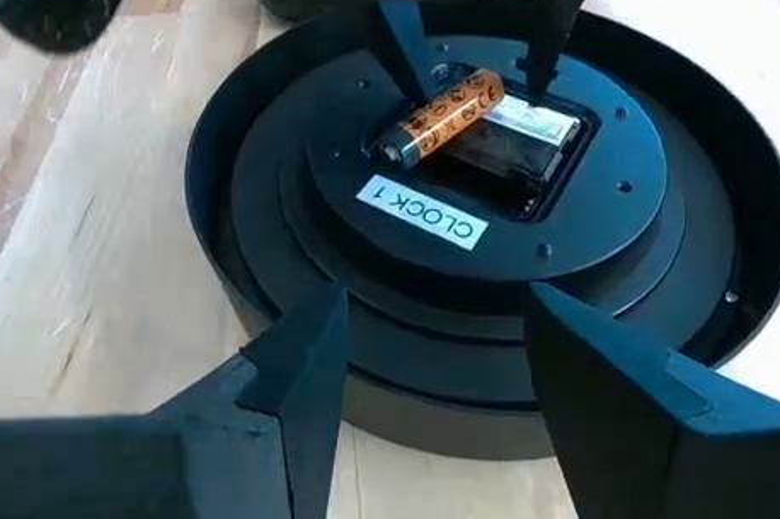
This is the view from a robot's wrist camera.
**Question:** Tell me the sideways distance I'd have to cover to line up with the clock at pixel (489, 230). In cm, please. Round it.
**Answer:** That's 2 cm right.

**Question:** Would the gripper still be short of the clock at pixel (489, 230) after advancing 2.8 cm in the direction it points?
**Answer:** Yep.

